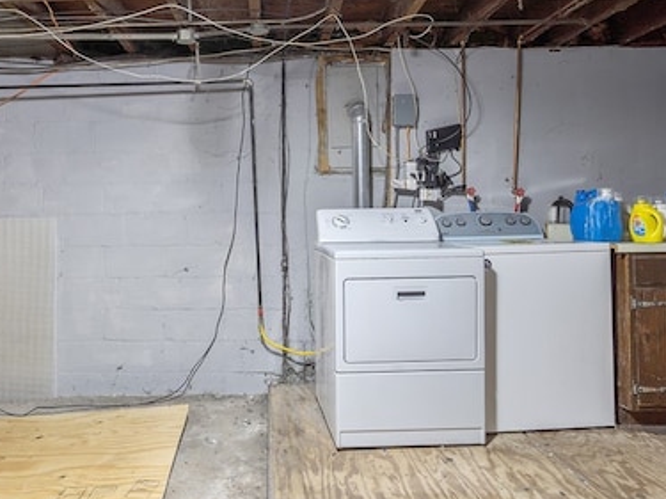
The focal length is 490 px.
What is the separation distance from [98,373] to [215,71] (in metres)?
2.01

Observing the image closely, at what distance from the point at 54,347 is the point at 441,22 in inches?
117

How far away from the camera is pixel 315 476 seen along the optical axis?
2064 mm

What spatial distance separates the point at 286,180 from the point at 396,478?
1.71m

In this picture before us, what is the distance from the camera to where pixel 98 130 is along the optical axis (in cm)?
286

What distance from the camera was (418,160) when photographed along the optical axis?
3.09 metres

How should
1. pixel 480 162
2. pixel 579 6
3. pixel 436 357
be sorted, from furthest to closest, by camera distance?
pixel 480 162 → pixel 579 6 → pixel 436 357

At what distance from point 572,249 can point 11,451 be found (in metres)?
2.79

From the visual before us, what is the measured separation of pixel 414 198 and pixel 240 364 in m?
1.49

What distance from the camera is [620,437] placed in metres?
2.53

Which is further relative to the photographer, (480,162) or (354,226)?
(480,162)

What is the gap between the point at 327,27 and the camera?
9.09ft

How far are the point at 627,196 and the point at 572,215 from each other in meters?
0.68

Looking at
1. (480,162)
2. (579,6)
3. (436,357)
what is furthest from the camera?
(480,162)

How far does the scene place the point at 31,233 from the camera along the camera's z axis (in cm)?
282

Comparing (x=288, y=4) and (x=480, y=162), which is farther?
(x=480, y=162)

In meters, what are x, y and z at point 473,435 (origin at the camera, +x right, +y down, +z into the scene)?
(0.59, 0.80, 2.34)

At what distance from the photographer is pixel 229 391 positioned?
307cm

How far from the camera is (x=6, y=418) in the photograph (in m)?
2.59

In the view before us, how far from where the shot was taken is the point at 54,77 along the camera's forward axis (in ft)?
9.18

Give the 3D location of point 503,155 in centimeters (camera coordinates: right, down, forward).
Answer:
(102, -59, 322)

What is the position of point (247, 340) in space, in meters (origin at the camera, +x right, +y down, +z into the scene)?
(-0.54, 0.55, 3.06)

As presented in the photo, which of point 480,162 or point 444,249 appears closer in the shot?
point 444,249
